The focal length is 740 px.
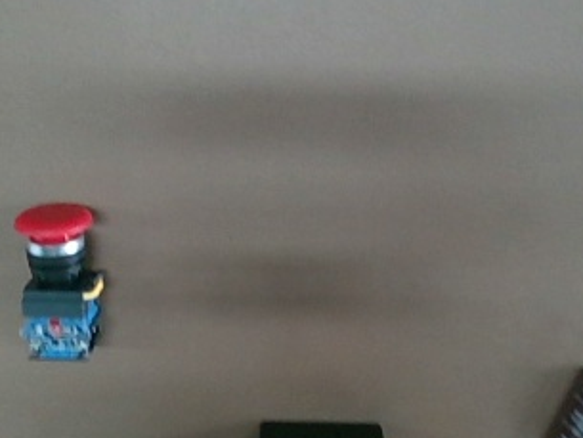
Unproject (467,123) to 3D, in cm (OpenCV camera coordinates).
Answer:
(8.9, -4.9, 37.8)

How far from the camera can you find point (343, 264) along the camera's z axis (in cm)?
40.1

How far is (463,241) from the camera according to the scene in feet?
1.301

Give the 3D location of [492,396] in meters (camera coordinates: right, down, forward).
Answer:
(0.114, 0.101, 0.424)

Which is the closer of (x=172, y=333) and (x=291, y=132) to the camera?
(x=291, y=132)

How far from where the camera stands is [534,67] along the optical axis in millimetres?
369

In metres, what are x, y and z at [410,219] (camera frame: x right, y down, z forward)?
(0.062, 0.000, 0.393)

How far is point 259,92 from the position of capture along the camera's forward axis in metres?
0.374

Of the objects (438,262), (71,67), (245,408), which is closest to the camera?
(71,67)

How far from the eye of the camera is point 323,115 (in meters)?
0.377

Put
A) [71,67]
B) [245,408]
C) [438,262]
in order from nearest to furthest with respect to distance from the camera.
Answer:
[71,67] → [438,262] → [245,408]

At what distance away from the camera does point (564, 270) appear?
40.1cm

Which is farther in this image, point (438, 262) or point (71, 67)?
point (438, 262)

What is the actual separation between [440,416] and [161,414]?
0.530 feet

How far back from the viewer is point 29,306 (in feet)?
1.241

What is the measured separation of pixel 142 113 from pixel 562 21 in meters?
0.214

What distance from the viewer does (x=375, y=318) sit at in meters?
0.411

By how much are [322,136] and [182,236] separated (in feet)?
0.301

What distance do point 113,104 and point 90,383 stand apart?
16.2 cm

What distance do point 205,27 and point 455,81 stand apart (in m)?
0.128

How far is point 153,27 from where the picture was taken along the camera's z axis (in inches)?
14.35

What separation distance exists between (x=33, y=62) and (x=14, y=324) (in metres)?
0.147

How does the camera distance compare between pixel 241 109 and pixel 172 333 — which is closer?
pixel 241 109
